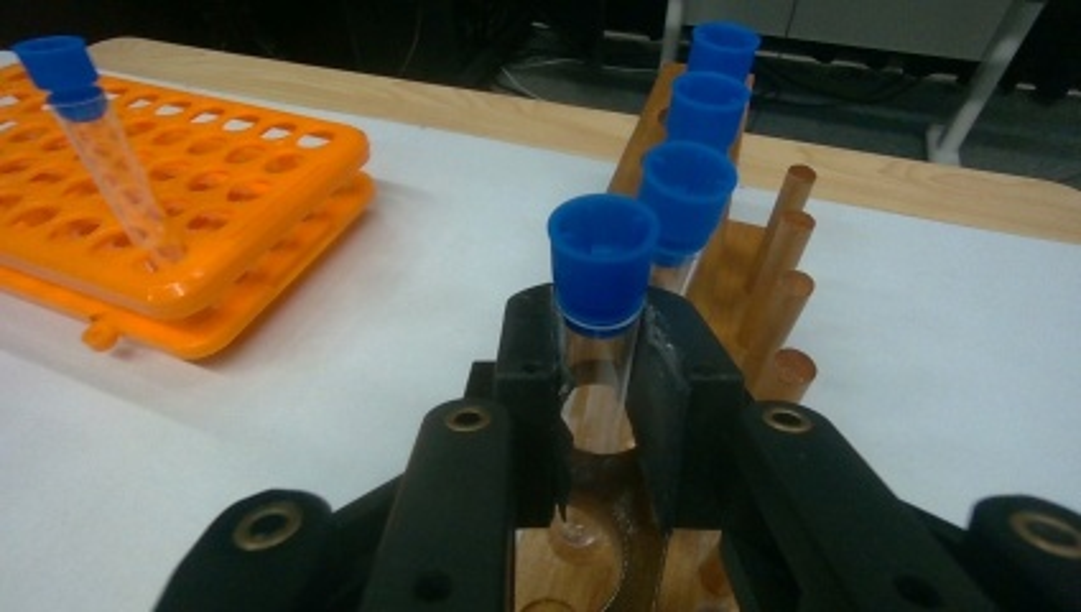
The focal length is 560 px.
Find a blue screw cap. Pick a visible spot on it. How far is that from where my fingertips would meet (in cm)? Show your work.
Where the fingertips would meet: at (583, 337), depth ≈ 11.2 cm
Blue screw cap: at (54, 57), depth ≈ 14.9 cm
Ahead = object depth - fingertip depth = 14.9 - 11.2 = 3.7 cm
Right of the fingertips ≈ -13.9 cm
Down from the fingertips ≈ -7.3 cm
Straight-line distance = sqrt(ahead^2 + right^2 + down^2) = sqrt(3.7^2 + (-13.9)^2 + (-7.3)^2) = 16.1 cm
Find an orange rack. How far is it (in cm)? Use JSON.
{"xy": [261, 184], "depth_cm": 23.3}
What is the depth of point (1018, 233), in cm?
30.6
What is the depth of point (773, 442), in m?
0.065
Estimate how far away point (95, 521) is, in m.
0.181
